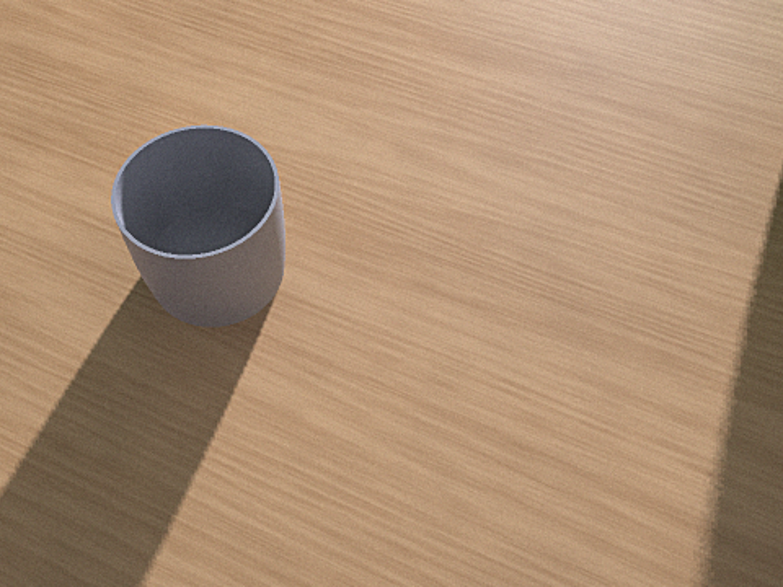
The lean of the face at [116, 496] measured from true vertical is 90°.
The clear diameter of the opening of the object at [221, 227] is 0.051 metres.
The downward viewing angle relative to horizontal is 58°.
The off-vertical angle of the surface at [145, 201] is 2°.
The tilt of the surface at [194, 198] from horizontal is 85°.
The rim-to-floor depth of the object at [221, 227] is 0.040 metres.
